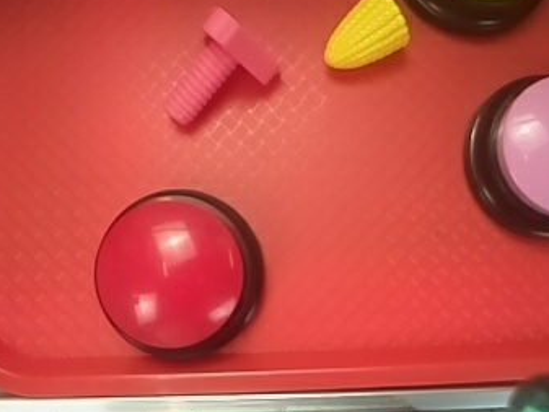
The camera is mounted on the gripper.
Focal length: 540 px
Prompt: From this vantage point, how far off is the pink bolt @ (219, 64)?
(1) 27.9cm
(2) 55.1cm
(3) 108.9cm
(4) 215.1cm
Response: 1

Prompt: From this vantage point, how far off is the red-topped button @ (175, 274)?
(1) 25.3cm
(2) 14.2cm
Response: 1

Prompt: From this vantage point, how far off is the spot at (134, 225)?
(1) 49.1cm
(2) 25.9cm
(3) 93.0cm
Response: 2

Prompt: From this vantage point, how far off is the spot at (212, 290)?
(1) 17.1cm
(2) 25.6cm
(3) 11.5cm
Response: 2

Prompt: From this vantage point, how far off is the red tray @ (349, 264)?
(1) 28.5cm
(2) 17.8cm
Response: 1

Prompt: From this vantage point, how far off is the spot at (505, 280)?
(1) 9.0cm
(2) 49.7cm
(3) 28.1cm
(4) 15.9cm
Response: 3

